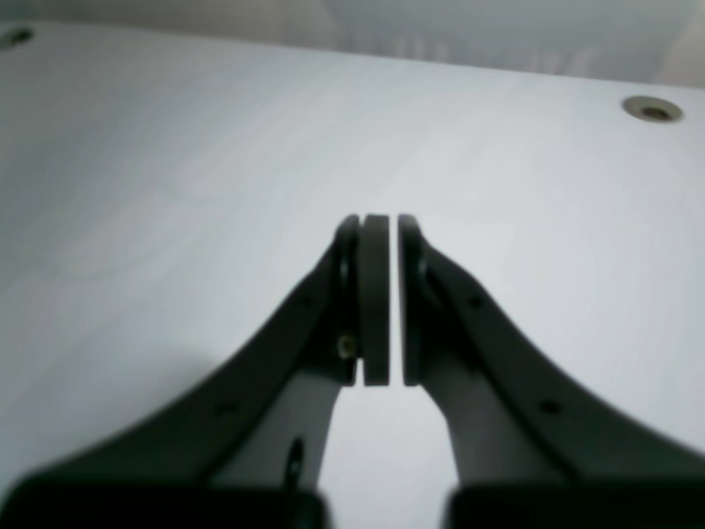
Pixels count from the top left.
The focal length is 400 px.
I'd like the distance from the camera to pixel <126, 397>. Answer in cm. 24.0 cm
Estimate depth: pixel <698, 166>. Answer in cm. 36.6 cm
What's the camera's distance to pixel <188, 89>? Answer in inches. 19.8 in
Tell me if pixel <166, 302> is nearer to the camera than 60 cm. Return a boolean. True
